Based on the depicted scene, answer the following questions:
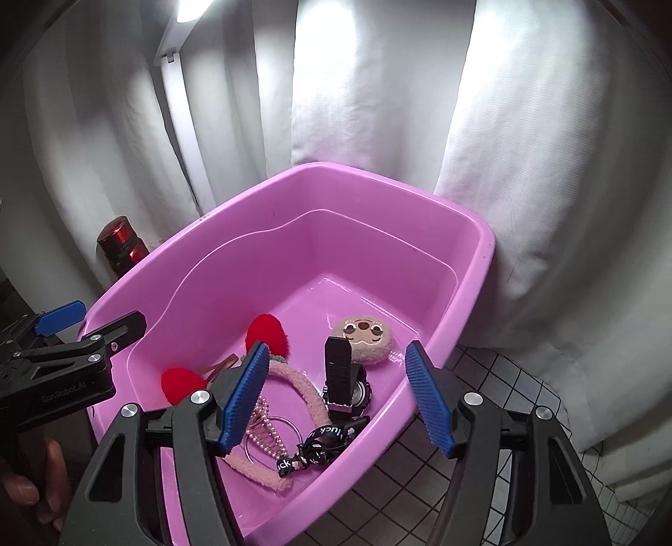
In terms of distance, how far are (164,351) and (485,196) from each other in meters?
0.38

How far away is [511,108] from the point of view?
0.12m

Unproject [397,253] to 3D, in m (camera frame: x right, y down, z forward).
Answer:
(0.074, -0.035, 0.307)

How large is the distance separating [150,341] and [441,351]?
0.922 feet

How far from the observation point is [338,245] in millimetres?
366

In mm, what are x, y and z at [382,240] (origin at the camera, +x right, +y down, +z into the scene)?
(56, -51, 312)

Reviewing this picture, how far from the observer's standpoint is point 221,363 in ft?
1.04

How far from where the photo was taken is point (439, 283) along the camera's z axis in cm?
28.3

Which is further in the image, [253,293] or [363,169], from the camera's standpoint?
[253,293]

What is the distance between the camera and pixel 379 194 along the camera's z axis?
0.28 metres

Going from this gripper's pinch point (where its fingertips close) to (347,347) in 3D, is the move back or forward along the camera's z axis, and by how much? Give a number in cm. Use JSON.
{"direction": "forward", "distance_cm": 6.5}

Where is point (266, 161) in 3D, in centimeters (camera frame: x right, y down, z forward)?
(-11.9, -20.3, 39.1)

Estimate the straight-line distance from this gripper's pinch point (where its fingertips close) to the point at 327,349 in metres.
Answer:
0.07

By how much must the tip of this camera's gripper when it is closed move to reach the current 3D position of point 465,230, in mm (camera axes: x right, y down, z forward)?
(123, -86, 94)

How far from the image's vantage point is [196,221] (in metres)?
0.24

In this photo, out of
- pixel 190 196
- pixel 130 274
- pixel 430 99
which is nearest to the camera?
pixel 130 274

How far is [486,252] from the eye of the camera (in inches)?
7.24

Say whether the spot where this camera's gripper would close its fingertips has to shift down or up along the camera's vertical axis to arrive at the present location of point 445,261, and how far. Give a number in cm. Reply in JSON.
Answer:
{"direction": "up", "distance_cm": 5.9}

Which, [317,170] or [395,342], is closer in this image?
[317,170]

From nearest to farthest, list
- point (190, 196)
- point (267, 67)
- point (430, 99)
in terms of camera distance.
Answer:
point (430, 99) → point (267, 67) → point (190, 196)

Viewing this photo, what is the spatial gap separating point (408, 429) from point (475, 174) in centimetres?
28.1

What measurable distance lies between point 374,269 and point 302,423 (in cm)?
21.9

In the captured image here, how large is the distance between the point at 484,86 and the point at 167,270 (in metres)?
0.33

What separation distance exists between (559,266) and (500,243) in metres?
0.07

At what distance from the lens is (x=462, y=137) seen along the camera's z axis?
181mm

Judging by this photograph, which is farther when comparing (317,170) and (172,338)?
(317,170)

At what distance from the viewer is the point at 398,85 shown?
0.713 ft
